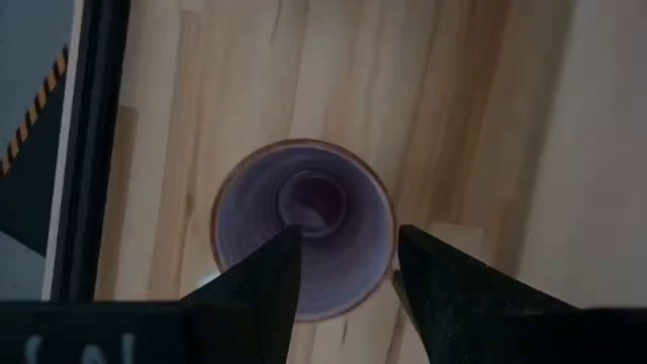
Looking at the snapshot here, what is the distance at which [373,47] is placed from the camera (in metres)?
0.23

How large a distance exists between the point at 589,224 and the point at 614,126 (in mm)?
74

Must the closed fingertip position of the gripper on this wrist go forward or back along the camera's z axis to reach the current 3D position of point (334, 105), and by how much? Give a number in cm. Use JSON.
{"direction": "forward", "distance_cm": 12.8}

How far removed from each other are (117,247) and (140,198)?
42 mm

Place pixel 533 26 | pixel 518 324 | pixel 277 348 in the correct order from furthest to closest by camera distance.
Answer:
pixel 533 26 > pixel 277 348 > pixel 518 324

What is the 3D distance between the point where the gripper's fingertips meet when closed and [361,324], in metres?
0.17

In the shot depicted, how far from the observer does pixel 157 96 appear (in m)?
0.24

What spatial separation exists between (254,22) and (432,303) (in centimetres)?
22.4

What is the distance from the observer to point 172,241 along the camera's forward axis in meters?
0.25

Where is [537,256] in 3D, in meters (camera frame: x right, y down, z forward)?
(0.160, 0.054, 0.246)

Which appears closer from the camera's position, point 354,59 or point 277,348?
point 277,348

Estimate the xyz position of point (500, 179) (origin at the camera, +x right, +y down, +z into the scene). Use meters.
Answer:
(0.130, -0.004, 0.242)

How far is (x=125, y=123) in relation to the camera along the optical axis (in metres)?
0.24

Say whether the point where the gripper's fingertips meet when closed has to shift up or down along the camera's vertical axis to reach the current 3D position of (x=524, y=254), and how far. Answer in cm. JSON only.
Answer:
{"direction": "down", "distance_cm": 3.3}

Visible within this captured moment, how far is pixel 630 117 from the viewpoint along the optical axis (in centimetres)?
23.8

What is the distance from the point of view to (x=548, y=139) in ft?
0.79

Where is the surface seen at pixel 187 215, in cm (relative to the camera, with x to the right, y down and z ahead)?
(-10.4, 2.3, 24.5)

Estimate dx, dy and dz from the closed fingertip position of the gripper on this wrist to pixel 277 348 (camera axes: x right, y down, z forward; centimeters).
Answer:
(-2.1, 1.8, -3.5)

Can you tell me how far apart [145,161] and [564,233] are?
31.9 cm

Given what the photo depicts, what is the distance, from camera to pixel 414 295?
0.09m

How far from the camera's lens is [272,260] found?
0.255ft

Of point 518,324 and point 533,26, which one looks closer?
point 518,324

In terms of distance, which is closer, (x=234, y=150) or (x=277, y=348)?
(x=277, y=348)

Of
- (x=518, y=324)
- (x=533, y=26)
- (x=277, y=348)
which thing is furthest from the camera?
(x=533, y=26)

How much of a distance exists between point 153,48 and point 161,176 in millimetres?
93

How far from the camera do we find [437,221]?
0.803 ft

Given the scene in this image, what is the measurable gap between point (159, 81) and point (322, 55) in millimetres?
121
